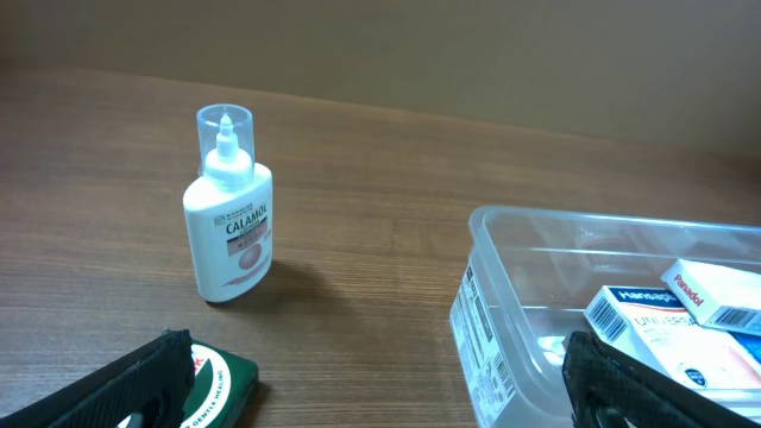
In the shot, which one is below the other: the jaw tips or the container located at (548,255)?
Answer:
In the shot, the jaw tips are below the container located at (548,255).
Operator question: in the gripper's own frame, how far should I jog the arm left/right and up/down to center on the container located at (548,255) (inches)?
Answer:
Move 4.9 in to the right and 3.2 in down.
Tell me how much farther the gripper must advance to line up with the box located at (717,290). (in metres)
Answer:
About 0.152 m.
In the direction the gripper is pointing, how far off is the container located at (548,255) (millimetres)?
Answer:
About 174 mm.
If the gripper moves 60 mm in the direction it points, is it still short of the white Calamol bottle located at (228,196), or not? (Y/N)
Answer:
Y
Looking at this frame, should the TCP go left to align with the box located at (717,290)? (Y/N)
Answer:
N
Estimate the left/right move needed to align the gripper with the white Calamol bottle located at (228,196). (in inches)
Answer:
Close to 3.5 in to the left.
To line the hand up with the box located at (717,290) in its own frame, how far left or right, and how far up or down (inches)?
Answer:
To line the gripper up with the box located at (717,290) in its own frame, it should move 9.5 in to the right and 3.8 in down.
